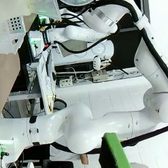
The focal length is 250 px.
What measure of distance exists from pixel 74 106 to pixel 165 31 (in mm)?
3943

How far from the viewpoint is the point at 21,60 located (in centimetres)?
197.5

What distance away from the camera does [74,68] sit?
529.8cm

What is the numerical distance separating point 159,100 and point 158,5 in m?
3.772

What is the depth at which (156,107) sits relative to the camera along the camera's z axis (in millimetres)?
851

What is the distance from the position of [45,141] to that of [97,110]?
11.574ft

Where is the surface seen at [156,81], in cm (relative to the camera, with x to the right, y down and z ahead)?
(25.7, -0.8, 84.2)

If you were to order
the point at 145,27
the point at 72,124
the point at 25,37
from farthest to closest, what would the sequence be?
1. the point at 25,37
2. the point at 72,124
3. the point at 145,27

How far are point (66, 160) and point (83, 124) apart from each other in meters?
2.718

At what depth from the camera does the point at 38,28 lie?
7.022 ft

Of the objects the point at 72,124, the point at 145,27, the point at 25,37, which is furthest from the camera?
the point at 25,37

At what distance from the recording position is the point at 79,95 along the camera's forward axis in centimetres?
489.5

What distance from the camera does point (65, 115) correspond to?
92.7 cm

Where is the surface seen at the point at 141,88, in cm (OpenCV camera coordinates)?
(114.7, 8.6, 478.5)

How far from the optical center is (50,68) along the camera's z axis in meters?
2.545

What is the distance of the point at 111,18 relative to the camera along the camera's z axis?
0.822 m

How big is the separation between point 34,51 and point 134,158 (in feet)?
6.763

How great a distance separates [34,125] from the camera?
0.877 metres

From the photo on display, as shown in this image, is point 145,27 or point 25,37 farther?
point 25,37

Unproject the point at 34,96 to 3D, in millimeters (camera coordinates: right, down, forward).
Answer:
(-431, 109, 2118)

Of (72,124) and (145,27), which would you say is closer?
(145,27)

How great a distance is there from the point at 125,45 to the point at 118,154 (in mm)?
4886
